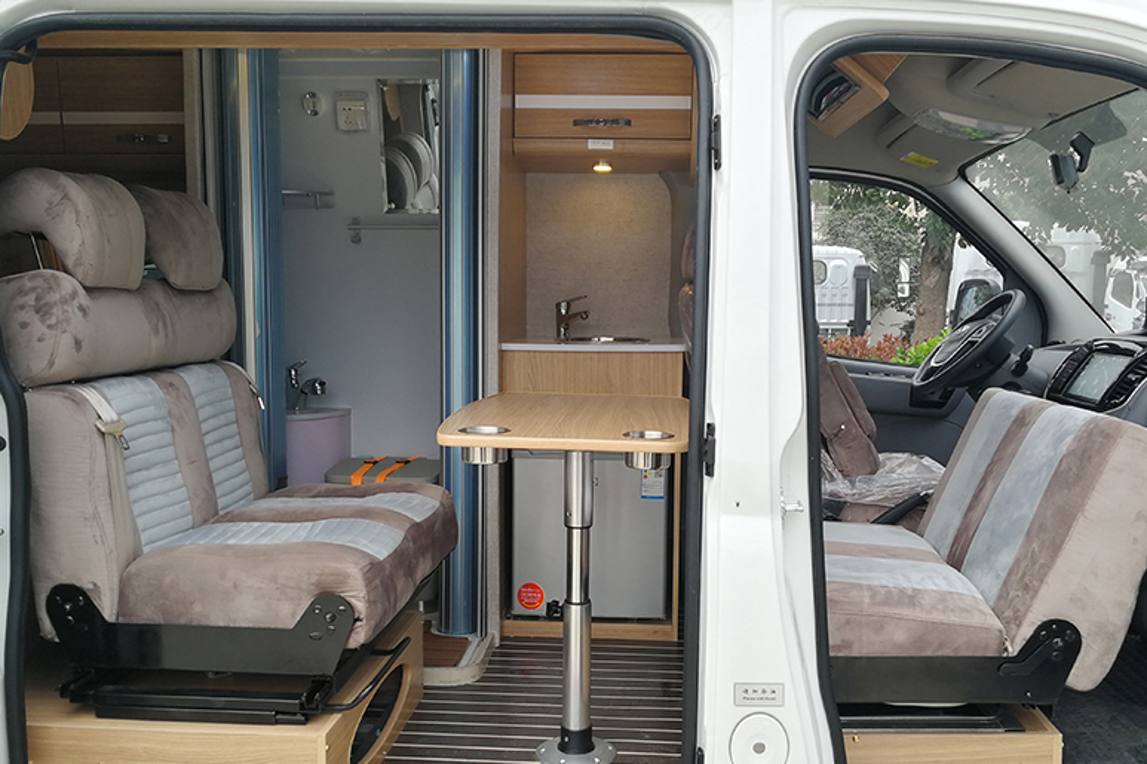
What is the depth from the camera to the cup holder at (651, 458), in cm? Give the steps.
Edges: (623, 435), (674, 435)
Physical size across the view ≈ 8.9 cm
Apparent size = 674 − 623 = 51 px
Focal length ≈ 1040 px
Distance = focal length × physical size ÷ apparent size = 1040 × 8.9 ÷ 51 = 181.5 cm
